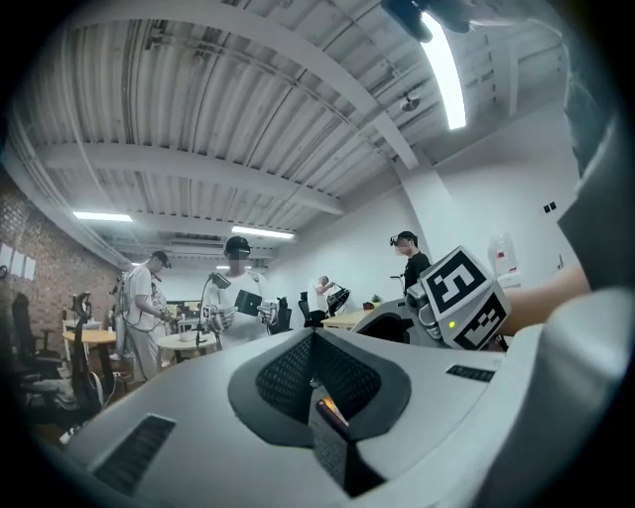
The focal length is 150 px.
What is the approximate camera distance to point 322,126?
153.3 cm

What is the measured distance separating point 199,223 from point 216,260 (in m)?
2.154

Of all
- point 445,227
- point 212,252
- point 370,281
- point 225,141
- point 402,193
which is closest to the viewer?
point 225,141

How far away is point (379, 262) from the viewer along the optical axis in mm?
2578

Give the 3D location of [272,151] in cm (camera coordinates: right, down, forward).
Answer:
(-55.9, -132.2, 174.3)

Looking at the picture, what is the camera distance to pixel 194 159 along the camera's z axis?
140.3 centimetres

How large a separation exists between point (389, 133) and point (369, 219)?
5.270 feet

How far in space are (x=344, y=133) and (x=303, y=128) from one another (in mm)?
553

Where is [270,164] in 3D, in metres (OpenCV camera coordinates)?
(-0.647, -1.271, 1.979)

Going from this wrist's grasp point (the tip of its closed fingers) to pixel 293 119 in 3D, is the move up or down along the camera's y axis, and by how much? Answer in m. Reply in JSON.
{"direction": "up", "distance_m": 1.556}

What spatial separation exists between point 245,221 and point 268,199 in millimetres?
977

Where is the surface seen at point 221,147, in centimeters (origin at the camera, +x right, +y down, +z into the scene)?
(-117.2, -130.9, 149.5)

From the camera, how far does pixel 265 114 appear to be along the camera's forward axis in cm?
125.9

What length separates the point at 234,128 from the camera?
131.6cm

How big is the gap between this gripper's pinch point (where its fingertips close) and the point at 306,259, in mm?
3899

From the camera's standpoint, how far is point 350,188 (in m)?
2.883

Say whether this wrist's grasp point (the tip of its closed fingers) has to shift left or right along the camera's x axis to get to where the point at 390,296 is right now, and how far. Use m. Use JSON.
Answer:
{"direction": "right", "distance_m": 1.323}

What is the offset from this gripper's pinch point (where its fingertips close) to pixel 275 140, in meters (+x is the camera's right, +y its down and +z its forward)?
(-0.502, -1.451, 1.506)

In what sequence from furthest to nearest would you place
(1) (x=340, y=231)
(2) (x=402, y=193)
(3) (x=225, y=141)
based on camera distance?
1. (1) (x=340, y=231)
2. (2) (x=402, y=193)
3. (3) (x=225, y=141)

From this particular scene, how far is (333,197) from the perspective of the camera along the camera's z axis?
9.917ft

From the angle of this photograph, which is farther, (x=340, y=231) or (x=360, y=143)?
(x=340, y=231)

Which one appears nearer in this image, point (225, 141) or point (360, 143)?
point (225, 141)

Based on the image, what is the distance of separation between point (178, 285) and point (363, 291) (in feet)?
16.999

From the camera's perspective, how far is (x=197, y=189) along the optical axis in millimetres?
2015

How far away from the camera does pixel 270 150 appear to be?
1.748 meters

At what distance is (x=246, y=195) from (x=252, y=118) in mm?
1433

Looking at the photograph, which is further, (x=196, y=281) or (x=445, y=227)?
(x=196, y=281)
